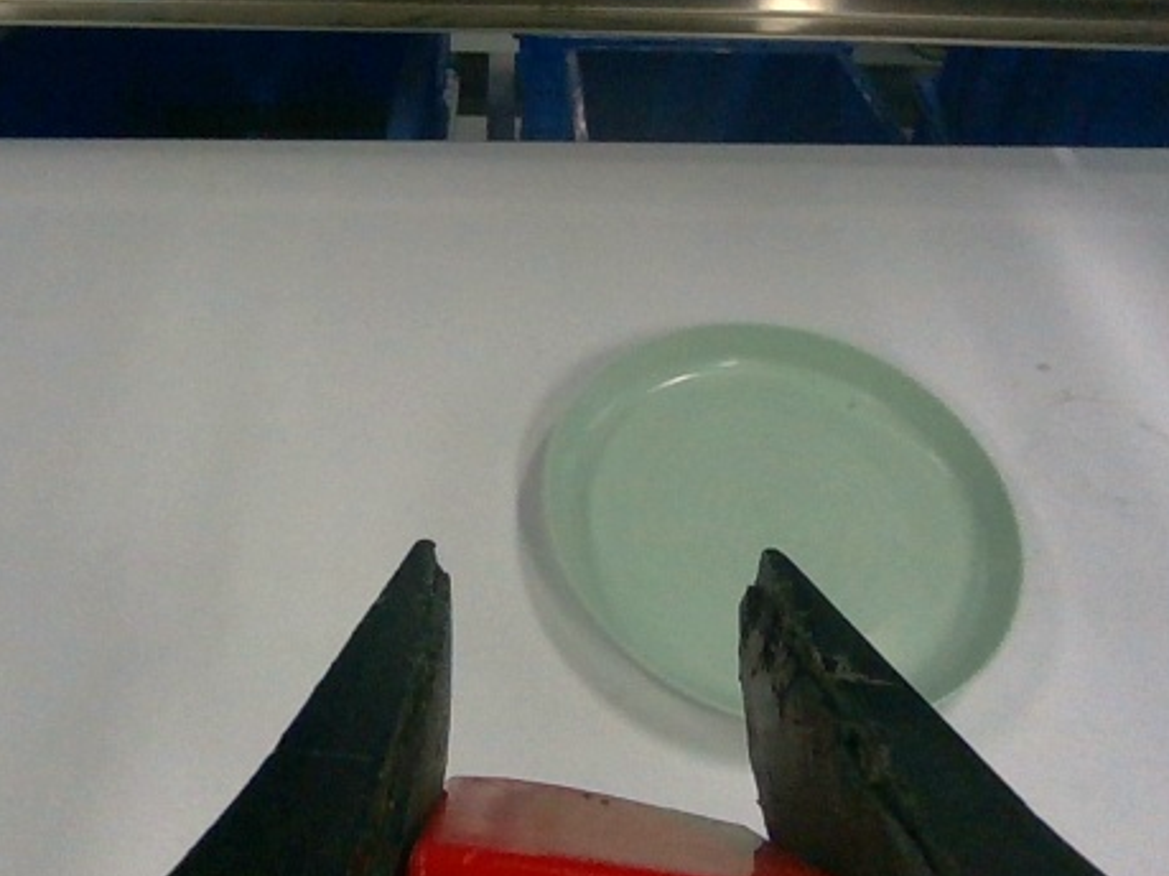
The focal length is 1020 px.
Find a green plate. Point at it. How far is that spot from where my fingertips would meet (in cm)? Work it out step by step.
Where the fingertips would meet: pixel (588, 579), depth ~ 10.1 cm
Green plate: pixel (724, 441), depth ~ 42.9 cm
Forward = object depth - fingertip depth = 42.9 - 10.1 = 32.8 cm
Right of the fingertips ~ 8.6 cm
Down from the fingertips ~ 1.6 cm
Distance = sqrt(forward**2 + right**2 + down**2) = sqrt(32.8**2 + 8.6**2 + 1.6**2) = 33.9 cm
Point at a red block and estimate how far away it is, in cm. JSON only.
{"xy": [515, 859], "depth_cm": 7.0}
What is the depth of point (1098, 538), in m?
0.403
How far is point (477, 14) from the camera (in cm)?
50.1
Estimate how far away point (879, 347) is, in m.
0.476
